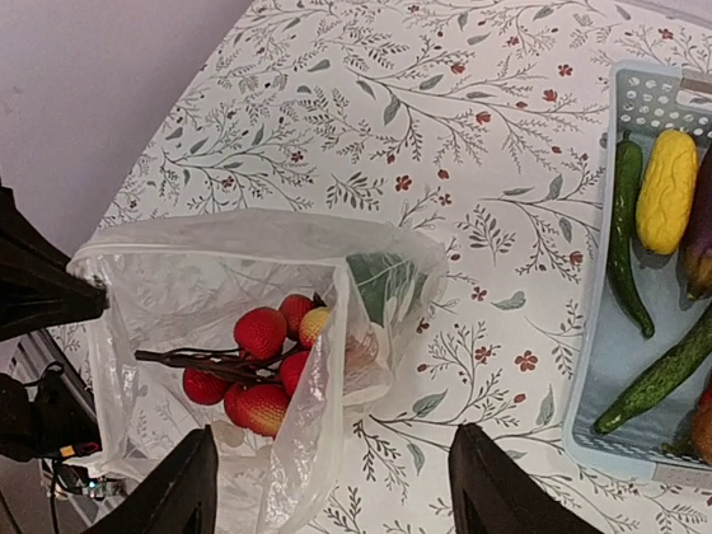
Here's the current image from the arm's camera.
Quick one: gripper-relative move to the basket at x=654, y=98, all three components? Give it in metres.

The basket at x=654, y=98 is 0.269m right, 0.065m up and 0.232m forward.

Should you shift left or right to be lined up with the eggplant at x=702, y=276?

Right.

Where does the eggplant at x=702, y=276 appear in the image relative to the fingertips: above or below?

The eggplant at x=702, y=276 appears above the fingertips in the image.

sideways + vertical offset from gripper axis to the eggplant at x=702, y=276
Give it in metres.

The sideways and vertical offset from the gripper's axis to the eggplant at x=702, y=276 is 0.272m right and 0.044m down.

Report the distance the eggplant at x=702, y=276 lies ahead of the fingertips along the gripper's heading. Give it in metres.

Close to 0.131m.

